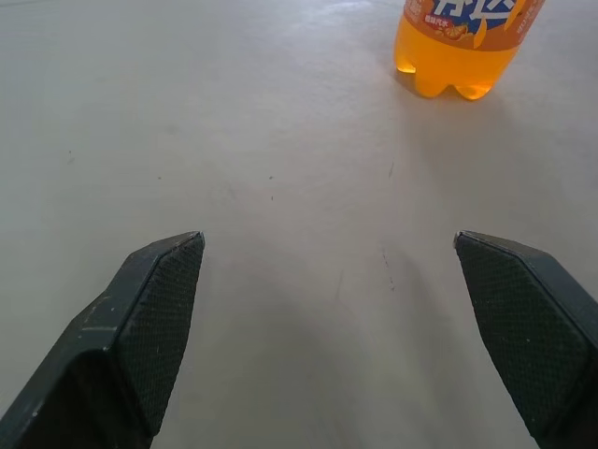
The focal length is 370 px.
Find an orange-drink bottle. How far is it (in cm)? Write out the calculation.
Location: (462, 42)
Opposite edges: (394, 50), (518, 50)
Apparent size = 518 - 394 = 124 px
True size ~ 5.6 cm
Distance = focal length * true size / apparent size = 370 * 5.6 / 124 = 16.7 cm
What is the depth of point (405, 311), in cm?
11.5
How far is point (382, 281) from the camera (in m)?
0.122
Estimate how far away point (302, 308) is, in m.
0.113
